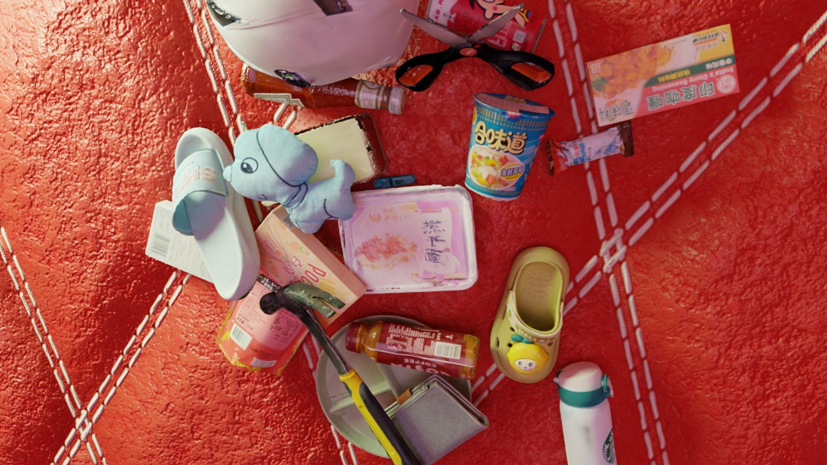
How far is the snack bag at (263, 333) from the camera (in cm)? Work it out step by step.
Endpoints: (280, 283), (222, 352)
Real size ≈ 12.7 cm
Apparent size = √((280 − 222)² + (352 − 283)²) = 90 px
Focal length ≈ 590 px
Depth = focal length × real size ÷ apparent size = 590 × 12.7 ÷ 90 = 83.3 cm
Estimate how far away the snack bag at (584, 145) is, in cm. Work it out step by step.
Endpoints: (548, 158), (632, 137)
Real size ≈ 10.5 cm
Apparent size = √((632 − 548)² + (158 − 137)²) = 87 px
Depth = focal length × real size ÷ apparent size = 590 × 10.5 ÷ 87 = 71.2 cm
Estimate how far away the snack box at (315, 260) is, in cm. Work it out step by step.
Endpoints: (259, 225), (348, 307)
Real size ≈ 15.9 cm
Apparent size = √((348 − 259)² + (307 − 225)²) = 121 px
Depth = focal length × real size ÷ apparent size = 590 × 15.9 ÷ 121 = 77.5 cm
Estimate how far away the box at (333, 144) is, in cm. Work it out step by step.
Endpoints: (309, 179), (385, 157)
Real size ≈ 10.3 cm
Apparent size = √((385 − 309)² + (179 − 157)²) = 79 px
Depth = focal length × real size ÷ apparent size = 590 × 10.3 ÷ 79 = 76.9 cm
